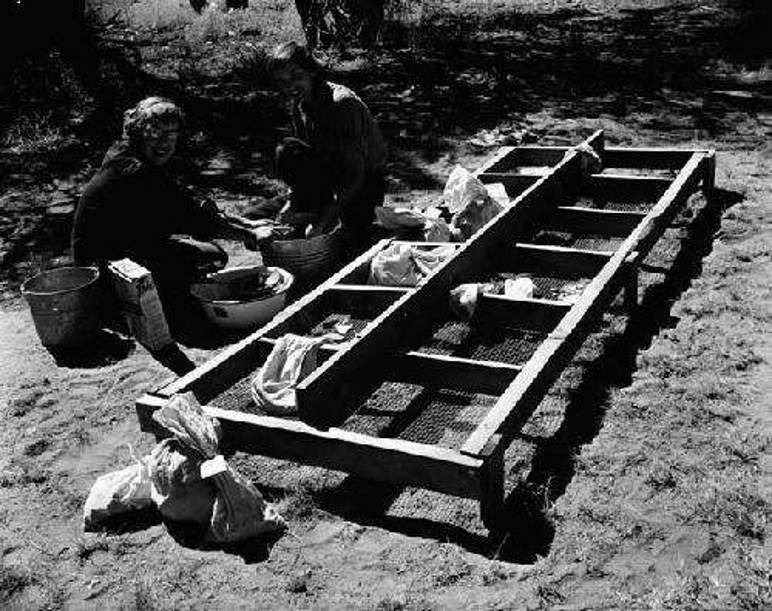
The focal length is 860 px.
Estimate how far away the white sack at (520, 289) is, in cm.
462.5
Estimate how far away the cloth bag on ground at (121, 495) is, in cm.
335.9
